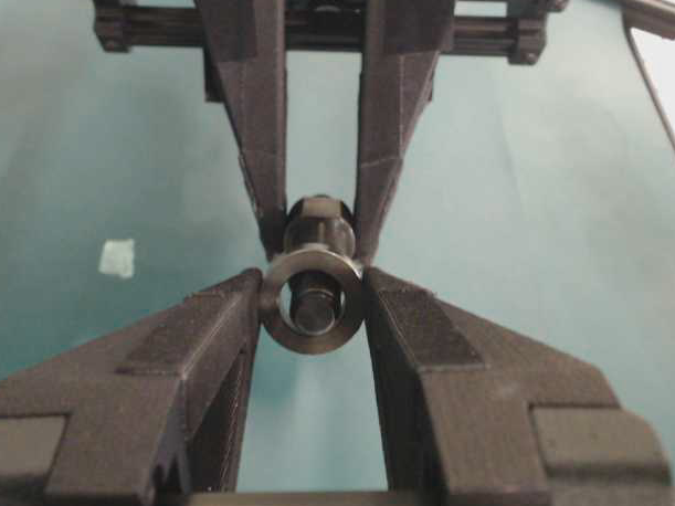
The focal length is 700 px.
Compared with the washer near column 312, row 298, the surface at column 81, row 84 is farther from the lens by 11.6 centimetres.
The actual distance between the washer near column 312, row 298 and the surface at column 133, row 481 is close to 9.2 centimetres.
Between the surface at column 133, row 481 and the surface at column 313, row 64, the one that lies farther from the camera is the surface at column 313, row 64.
